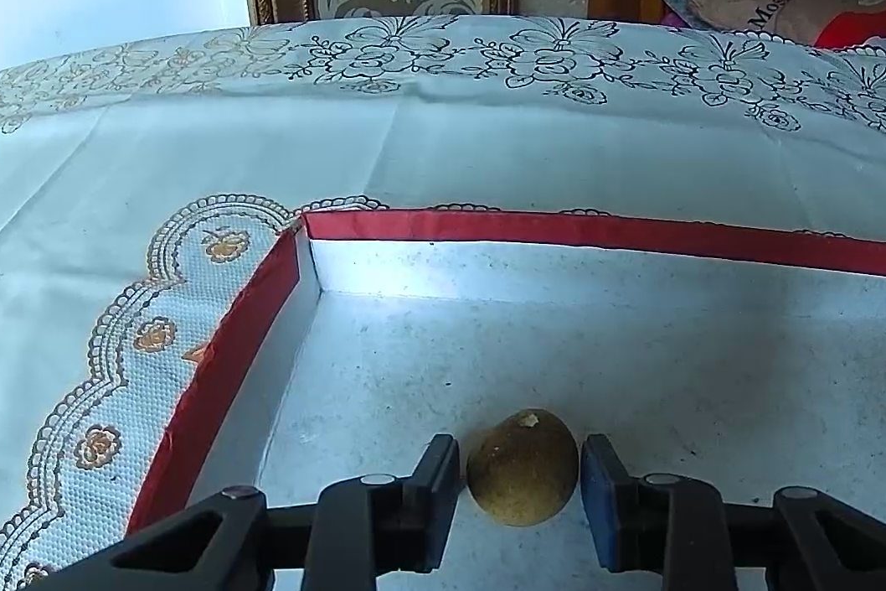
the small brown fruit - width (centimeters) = 3
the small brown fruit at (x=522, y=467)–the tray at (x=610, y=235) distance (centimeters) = 9
